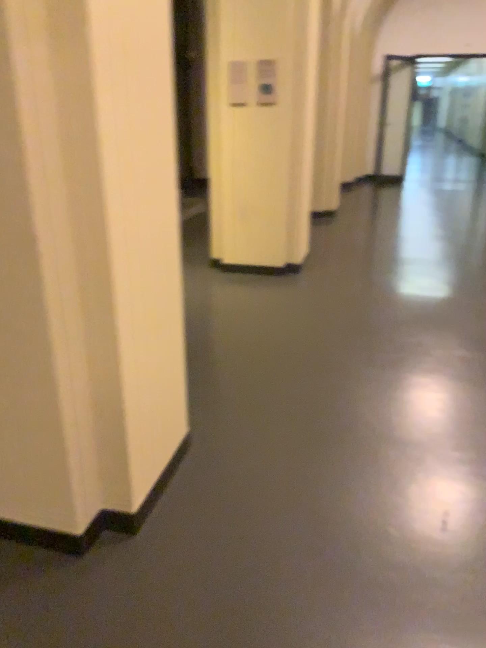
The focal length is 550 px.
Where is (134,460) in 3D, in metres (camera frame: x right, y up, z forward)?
(-0.37, -0.50, 1.90)

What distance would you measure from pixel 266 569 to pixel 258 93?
3.62 metres

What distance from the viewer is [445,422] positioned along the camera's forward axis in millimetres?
2578

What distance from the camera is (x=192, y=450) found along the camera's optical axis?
236cm

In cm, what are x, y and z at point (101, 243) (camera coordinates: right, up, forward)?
(-41, 22, 161)

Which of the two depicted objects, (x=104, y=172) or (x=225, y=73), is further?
(x=225, y=73)

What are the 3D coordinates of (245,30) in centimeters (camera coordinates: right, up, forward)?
(3, 220, 420)

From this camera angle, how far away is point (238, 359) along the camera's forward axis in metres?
3.22

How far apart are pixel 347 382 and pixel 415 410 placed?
0.41m

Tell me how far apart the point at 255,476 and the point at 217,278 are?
8.79ft

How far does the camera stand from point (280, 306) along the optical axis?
4.06 meters

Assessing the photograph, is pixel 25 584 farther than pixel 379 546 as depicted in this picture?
No

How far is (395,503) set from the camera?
2.06 metres

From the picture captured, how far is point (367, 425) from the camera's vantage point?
2561 millimetres

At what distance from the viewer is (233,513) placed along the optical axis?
2.00 m

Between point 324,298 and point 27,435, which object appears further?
point 324,298

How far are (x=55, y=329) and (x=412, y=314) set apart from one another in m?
2.93

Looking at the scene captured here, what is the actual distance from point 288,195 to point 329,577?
337cm

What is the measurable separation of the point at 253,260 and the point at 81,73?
337 cm

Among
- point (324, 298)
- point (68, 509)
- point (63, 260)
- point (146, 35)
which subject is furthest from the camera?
point (324, 298)

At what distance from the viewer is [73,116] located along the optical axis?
4.74ft

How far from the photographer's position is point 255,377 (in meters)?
3.02

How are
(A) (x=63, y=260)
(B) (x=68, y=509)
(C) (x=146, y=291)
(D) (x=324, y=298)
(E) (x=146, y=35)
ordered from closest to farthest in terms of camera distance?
(A) (x=63, y=260) → (E) (x=146, y=35) → (B) (x=68, y=509) → (C) (x=146, y=291) → (D) (x=324, y=298)
